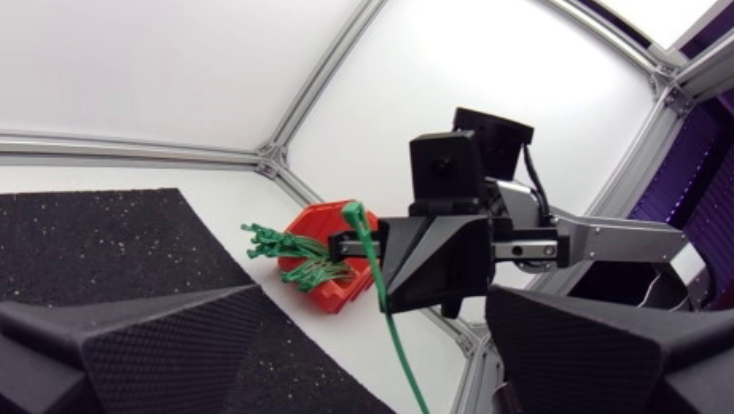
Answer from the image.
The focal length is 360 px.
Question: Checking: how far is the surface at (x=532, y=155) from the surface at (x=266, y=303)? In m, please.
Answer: Roughly 0.602 m.

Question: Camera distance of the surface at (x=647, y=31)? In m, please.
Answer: Close to 0.507 m.

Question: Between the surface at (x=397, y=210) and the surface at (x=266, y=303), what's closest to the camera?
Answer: The surface at (x=266, y=303) is in front.

